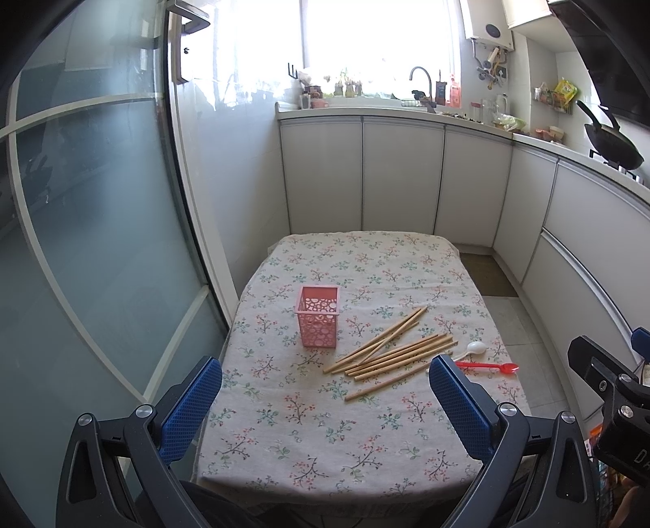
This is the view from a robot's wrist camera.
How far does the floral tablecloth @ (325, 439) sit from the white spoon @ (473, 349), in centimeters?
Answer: 34.0 cm
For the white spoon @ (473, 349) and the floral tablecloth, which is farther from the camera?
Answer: the white spoon
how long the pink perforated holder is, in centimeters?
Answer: 12.3 cm
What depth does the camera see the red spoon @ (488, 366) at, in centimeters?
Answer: 40.5 cm
